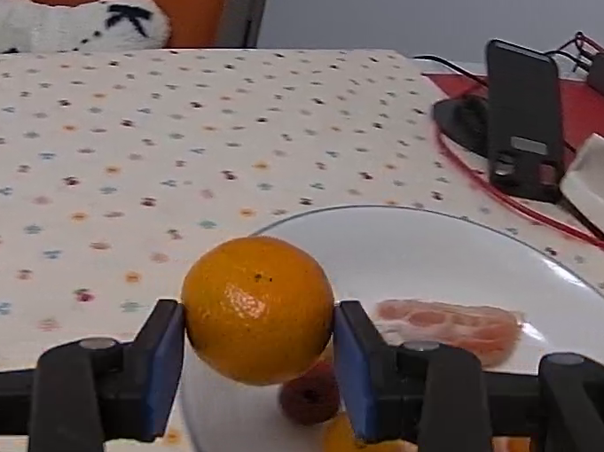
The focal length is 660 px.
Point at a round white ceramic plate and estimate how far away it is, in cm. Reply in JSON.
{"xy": [558, 275], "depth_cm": 29.1}
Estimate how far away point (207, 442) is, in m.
0.186
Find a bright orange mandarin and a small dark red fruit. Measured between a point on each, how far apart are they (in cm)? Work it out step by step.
Bright orange mandarin: pixel (258, 308), depth ≈ 14.6 cm
Small dark red fruit: pixel (309, 400), depth ≈ 22.5 cm
Difference in the image plane ≈ 5.5 cm
Depth difference = 22.5 - 14.6 = 7.9 cm
Straight-line distance = sqrt(difference in the image plane^2 + depth difference^2) = sqrt(5.5^2 + 7.9^2) = 9.6 cm
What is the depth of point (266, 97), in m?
0.471
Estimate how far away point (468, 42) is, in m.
1.178
